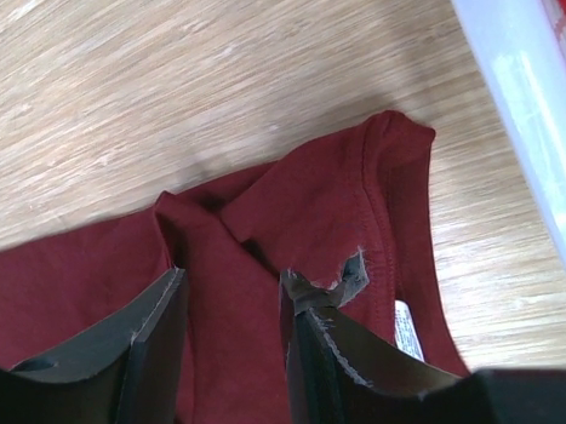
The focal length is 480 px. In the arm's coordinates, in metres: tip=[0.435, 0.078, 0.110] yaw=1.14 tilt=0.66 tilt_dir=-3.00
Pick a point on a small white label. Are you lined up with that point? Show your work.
Small white label: pixel (404, 334)
Going straight down, the gripper lands at: (297, 213)
Offset right in the image ~ 0.051 m
Offset up in the image ~ -0.059 m
Image right, in the arm's axes = (cos(yaw), sin(yaw)) = (cos(1.14), sin(1.14)) = (0.418, 0.909)
Image up, in the arm's axes = (-sin(yaw), cos(yaw)) = (-0.909, 0.418)
Move = offset right * image right + offset up * image up = 0.051 * (0.418, 0.909) + (-0.059) * (-0.909, 0.418) = (0.075, 0.022) m
Goal = tip + move = (0.435, 0.078) + (0.075, 0.022) = (0.510, 0.100) m
Length of the move = sqrt(0.075**2 + 0.022**2) = 0.078 m
Lined up (within 0.02 m)? 0.078 >= 0.02, so no
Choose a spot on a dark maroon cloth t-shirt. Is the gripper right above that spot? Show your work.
Dark maroon cloth t-shirt: pixel (344, 195)
Going straight down, the gripper lands at: (297, 213)
Offset right in the image ~ 0.021 m
Offset up in the image ~ 0.013 m
Image right, in the arm's axes = (cos(yaw), sin(yaw)) = (cos(1.14), sin(1.14)) = (0.418, 0.909)
Image up, in the arm's axes = (-sin(yaw), cos(yaw)) = (-0.909, 0.418)
Move = offset right * image right + offset up * image up = 0.021 * (0.418, 0.909) + 0.013 * (-0.909, 0.418) = (-0.003, 0.025) m
Goal = tip + move = (0.435, 0.078) + (-0.003, 0.025) = (0.432, 0.103) m
Length of the move = sqrt((-0.003)**2 + 0.025**2) = 0.025 m
Lined up (within 0.02 m)? 0.025 >= 0.02, so no
